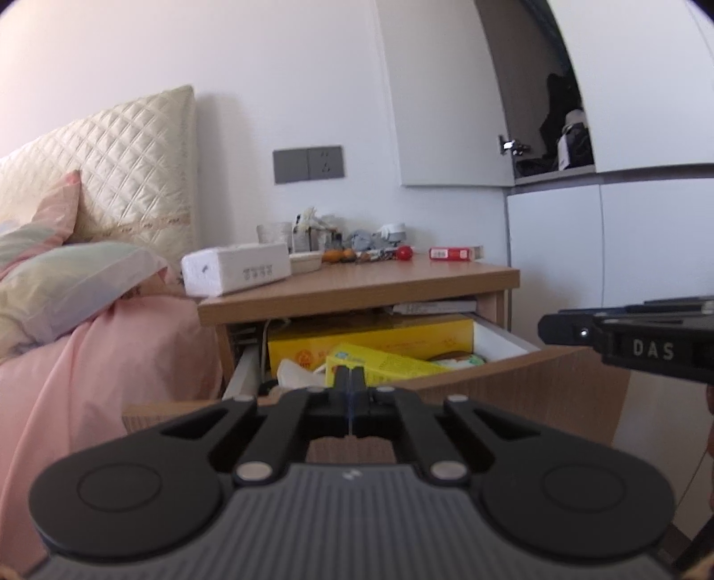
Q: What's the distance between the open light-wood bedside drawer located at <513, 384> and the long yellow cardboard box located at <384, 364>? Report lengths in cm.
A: ~14.7 cm
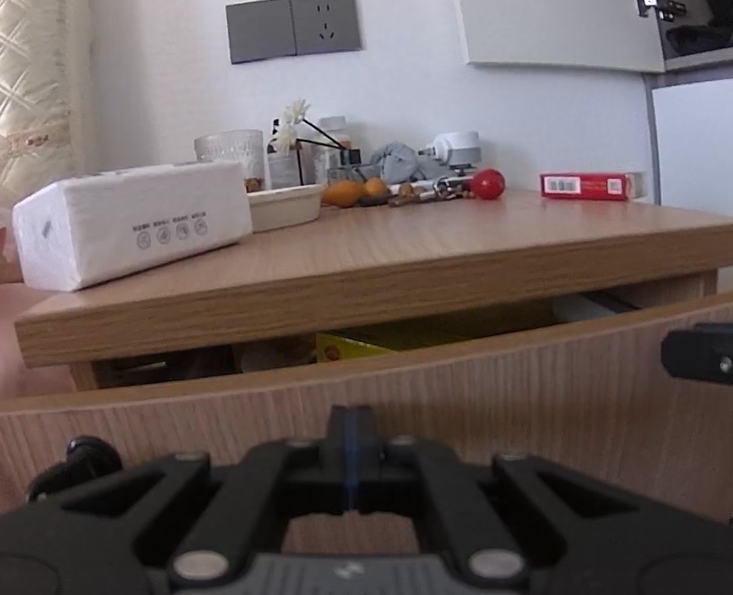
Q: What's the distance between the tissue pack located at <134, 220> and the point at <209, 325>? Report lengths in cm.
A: ~9.7 cm
